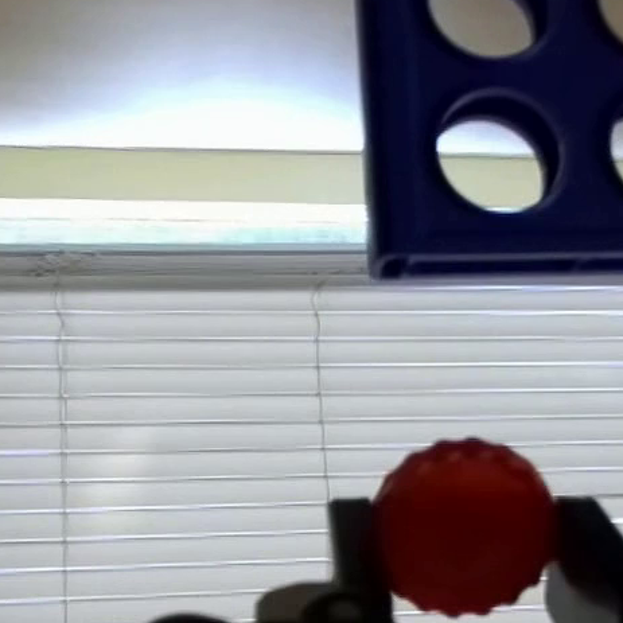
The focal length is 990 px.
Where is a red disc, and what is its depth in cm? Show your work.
Position in the image: (462, 501)
Opposite edges: (458, 441), (473, 611)
Span in the image = sqrt((473 - 458)^2 + (611 - 441)^2) = 171 px
Actual span ≈ 2.8 cm
Distance from the camera = focal length * actual span / span in the image = 990 * 2.8 / 171 = 16.2 cm
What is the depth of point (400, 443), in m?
0.756
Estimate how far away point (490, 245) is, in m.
0.192
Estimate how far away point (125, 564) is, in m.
0.713
